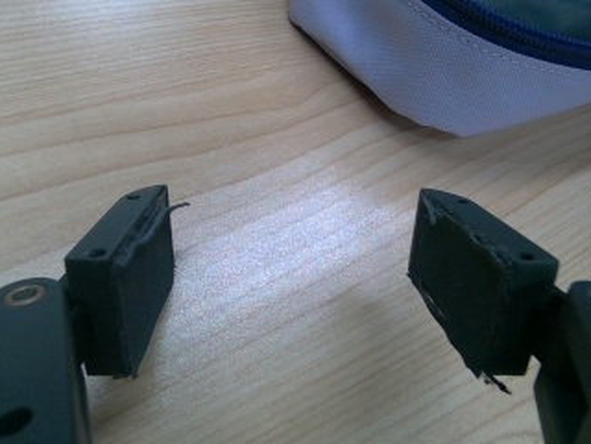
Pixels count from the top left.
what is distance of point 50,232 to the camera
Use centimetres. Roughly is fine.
about 10 centimetres
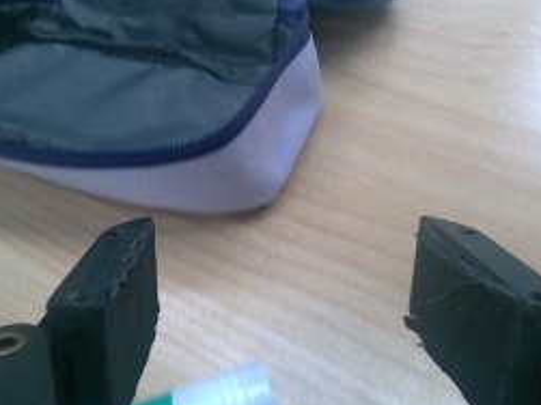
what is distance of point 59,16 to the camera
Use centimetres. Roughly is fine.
about 29 centimetres
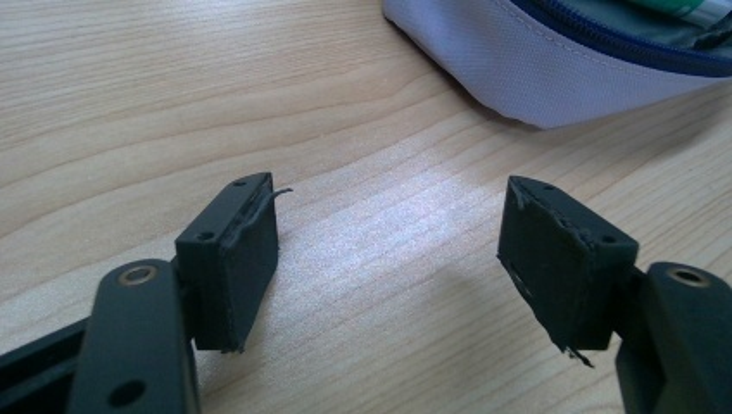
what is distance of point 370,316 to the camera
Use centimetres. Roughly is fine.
about 10 centimetres
